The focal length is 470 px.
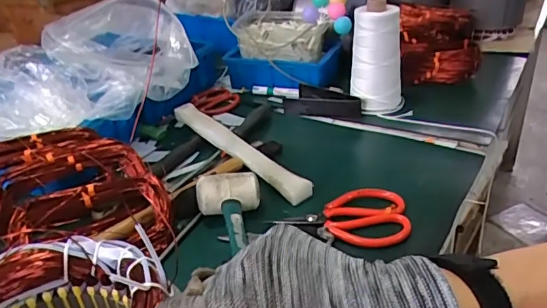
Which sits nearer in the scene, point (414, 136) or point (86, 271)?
point (86, 271)

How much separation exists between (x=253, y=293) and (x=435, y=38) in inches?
31.39

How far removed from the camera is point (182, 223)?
1.901 ft

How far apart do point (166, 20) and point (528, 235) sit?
1.394 m

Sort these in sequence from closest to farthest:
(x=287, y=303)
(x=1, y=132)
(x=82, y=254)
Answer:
(x=287, y=303), (x=82, y=254), (x=1, y=132)

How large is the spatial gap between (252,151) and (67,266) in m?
0.381

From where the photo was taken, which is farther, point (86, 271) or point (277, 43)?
point (277, 43)

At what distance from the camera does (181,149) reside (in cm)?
73.5

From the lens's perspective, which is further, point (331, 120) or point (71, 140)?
point (331, 120)

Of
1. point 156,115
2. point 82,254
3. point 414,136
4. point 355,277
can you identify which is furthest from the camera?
point 156,115

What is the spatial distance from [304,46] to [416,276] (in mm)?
622

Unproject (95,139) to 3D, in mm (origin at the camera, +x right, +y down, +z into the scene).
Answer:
(-230, -19, 619)

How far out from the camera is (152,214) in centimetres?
55.7

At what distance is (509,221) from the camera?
63.32 inches

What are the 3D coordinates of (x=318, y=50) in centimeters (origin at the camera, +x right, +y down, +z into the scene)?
(7.8, -17.9, 82.7)

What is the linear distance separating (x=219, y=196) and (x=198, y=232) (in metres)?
0.051

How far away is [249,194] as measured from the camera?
0.559 meters

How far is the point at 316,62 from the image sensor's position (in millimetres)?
856

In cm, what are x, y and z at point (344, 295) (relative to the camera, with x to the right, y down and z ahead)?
(3.5, 6.9, 23.2)

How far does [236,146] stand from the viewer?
66.6 centimetres

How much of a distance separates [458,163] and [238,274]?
1.579 feet

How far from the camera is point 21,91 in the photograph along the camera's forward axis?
0.694 metres

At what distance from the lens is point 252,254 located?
23.9cm
